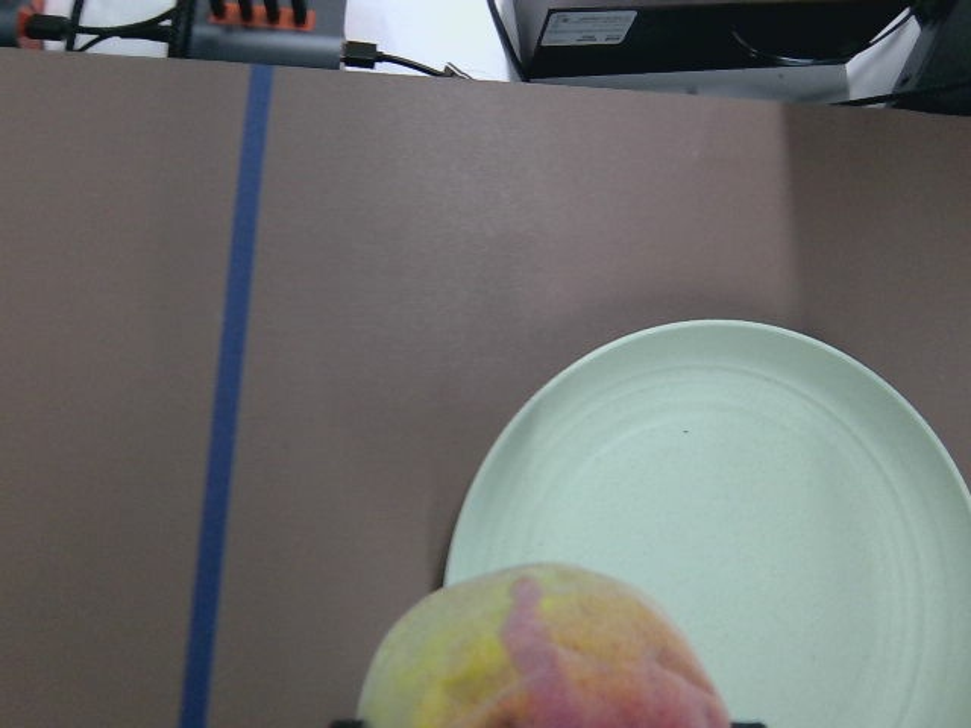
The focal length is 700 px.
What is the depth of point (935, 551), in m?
0.289
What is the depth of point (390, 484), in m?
0.266
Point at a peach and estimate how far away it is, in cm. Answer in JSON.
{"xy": [540, 645], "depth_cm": 15.3}
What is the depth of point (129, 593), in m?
0.247
